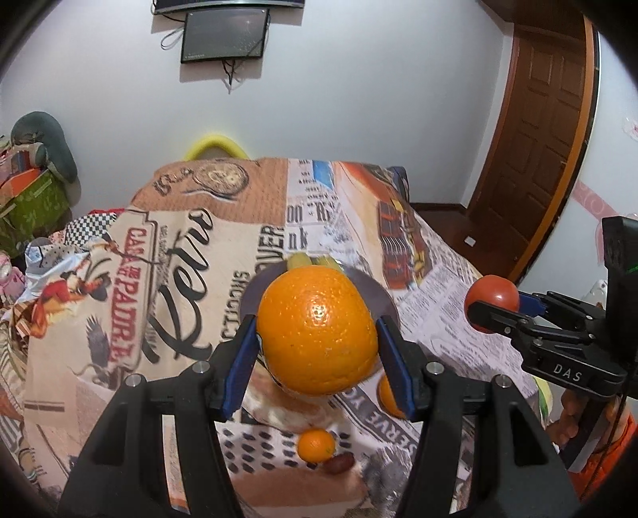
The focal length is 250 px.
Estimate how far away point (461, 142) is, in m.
1.585
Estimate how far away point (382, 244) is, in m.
0.425
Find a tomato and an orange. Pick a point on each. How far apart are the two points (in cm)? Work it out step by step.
Tomato: pixel (495, 290), depth ≈ 15.1 cm
Orange: pixel (315, 326), depth ≈ 9.5 cm
Gap across the image ≈ 13.5 cm
Depth gap = 15.1 - 9.5 = 5.6 cm
Distance = √(gap across the image² + depth gap²) = √(13.5² + 5.6²) = 14.6 cm
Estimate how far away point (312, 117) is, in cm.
118.2
